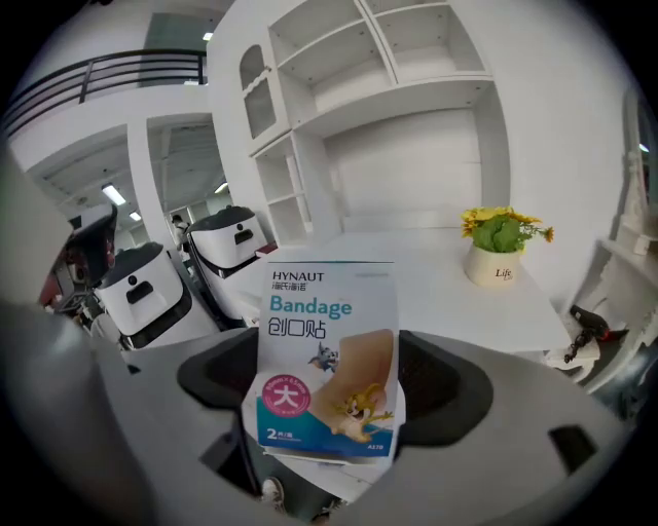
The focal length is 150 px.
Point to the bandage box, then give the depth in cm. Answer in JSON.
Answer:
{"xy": [331, 308], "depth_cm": 8.2}

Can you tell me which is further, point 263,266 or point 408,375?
point 263,266

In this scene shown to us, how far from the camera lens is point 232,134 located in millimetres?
1084

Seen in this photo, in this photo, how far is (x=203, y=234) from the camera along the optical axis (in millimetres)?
910

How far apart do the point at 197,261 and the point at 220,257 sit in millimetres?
272

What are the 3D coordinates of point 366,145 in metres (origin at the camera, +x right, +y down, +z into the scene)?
(0.183, -0.544, 0.643)

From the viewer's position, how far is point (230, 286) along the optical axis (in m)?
0.546

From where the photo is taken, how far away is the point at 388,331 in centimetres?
7.6

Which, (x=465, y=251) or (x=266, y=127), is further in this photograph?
(x=266, y=127)

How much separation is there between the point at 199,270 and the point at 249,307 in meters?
0.909

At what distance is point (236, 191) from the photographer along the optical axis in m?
1.446

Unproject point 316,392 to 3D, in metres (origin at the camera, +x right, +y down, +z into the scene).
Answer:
(-0.006, 0.070, 0.065)

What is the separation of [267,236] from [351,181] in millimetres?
1001

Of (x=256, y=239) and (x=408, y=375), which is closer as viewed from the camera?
(x=408, y=375)

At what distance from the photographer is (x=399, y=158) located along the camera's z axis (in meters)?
0.597

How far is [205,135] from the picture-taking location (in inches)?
66.03

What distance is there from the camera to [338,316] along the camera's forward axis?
0.080 metres

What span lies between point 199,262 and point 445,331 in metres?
1.443
